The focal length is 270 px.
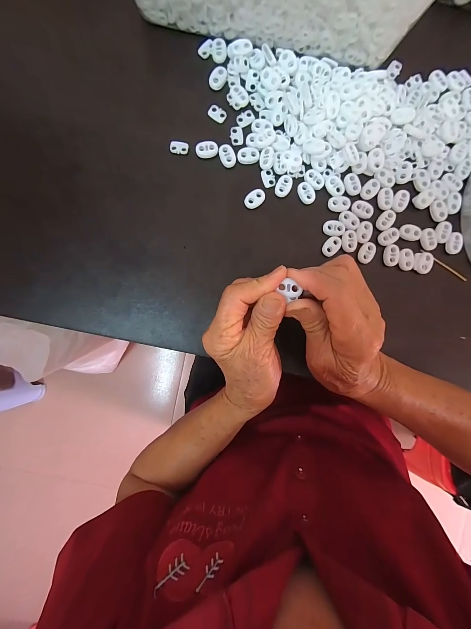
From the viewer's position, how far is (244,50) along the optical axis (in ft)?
0.88

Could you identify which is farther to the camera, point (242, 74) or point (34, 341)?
point (34, 341)

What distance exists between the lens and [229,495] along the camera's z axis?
24.5 centimetres

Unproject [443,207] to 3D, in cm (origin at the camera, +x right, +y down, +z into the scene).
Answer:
(21.6, -11.1, 27.7)

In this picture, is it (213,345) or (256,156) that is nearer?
(213,345)

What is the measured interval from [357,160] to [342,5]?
0.12m

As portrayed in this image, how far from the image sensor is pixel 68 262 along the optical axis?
0.28m

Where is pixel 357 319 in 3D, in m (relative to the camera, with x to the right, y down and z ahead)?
(0.084, 0.003, 0.183)

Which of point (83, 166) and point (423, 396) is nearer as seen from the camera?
point (423, 396)

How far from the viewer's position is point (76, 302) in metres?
0.28

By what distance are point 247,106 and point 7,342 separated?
17.77 inches

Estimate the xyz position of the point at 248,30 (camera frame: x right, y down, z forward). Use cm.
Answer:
(1.3, -27.8, 26.1)

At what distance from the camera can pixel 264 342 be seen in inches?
8.30

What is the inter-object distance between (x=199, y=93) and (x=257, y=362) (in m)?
0.28

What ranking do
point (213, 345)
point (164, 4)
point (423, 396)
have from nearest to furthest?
point (213, 345) < point (423, 396) < point (164, 4)

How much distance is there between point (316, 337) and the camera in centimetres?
20.9

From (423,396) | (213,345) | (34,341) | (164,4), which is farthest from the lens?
(34,341)

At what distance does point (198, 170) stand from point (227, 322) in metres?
0.17

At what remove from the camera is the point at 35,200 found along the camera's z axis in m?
0.27

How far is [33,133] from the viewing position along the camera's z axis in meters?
0.27

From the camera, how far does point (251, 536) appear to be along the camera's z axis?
201 mm

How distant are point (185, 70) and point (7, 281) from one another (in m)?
0.29

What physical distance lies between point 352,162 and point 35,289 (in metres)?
0.35
